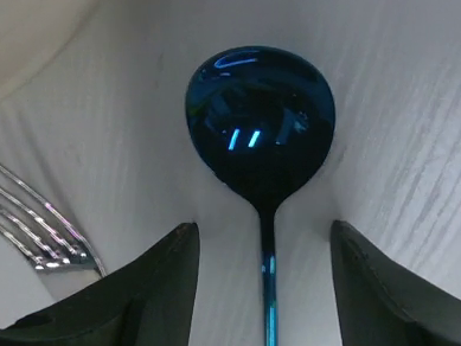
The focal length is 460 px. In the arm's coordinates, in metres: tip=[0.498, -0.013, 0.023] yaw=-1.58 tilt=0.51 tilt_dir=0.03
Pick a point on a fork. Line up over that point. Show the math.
Fork: pixel (50, 243)
Spot straight below the gripper: (264, 231)
Offset right in the image ≈ -0.074 m
Offset up in the image ≈ -0.007 m
Image right, in the arm's axes = (cos(yaw), sin(yaw)) = (cos(-1.58), sin(-1.58)) = (-0.009, -1.000)
Image up, in the arm's axes = (-sin(yaw), cos(yaw)) = (1.000, -0.009)
Move = offset right * image right + offset up * image up = -0.074 * (-0.009, -1.000) + (-0.007) * (1.000, -0.009) = (-0.006, 0.074) m
New position = tip + move = (0.498, -0.013) + (-0.006, 0.074) = (0.492, 0.061) m
Distance to move = sqrt((-0.006)^2 + 0.074^2) = 0.074 m
Lined up before moving (within 0.02 m)? 0.074 >= 0.02, so no
